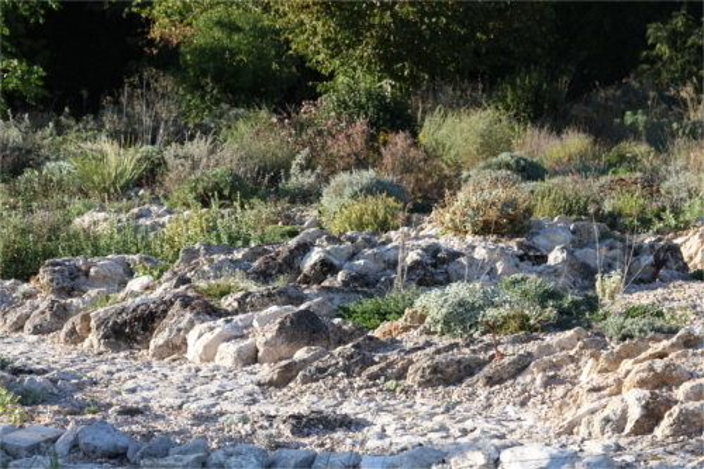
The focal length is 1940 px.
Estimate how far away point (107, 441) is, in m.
8.48
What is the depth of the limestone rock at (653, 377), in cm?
947.7
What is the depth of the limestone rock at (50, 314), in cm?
1533.6
